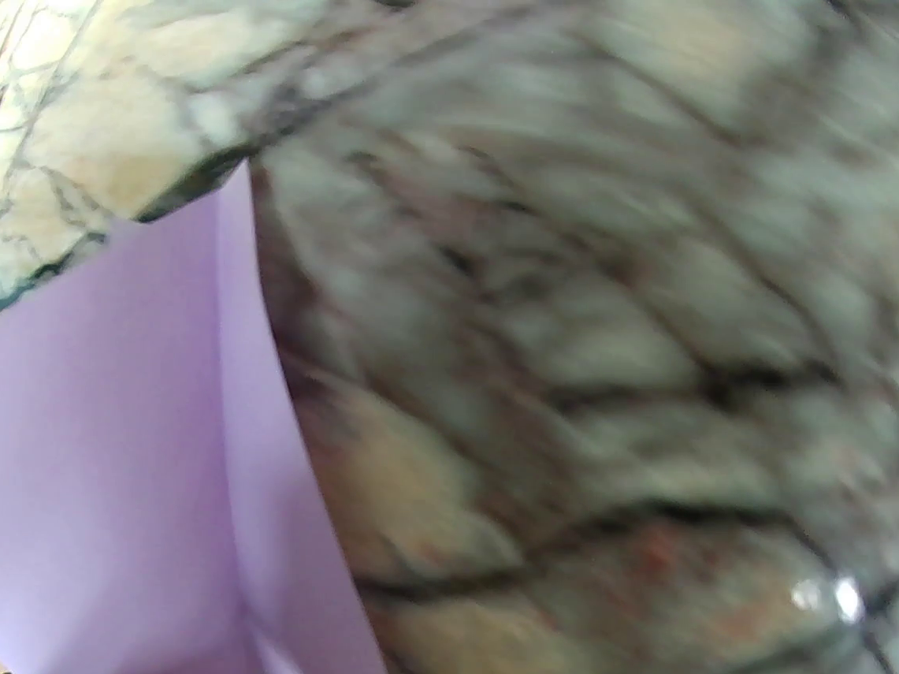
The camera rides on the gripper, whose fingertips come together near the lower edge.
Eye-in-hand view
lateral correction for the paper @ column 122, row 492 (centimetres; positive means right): -5
